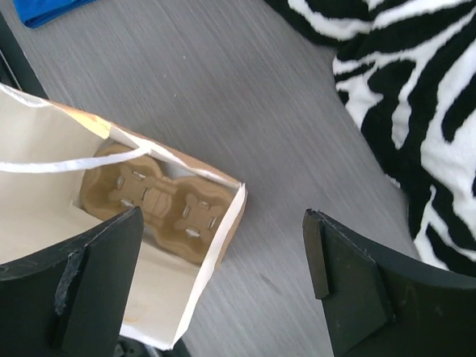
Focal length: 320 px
the bag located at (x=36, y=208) left-right offset from the jaws (cm; positive means right)	-21.1
end effector to the bag axial (cm)	11.7
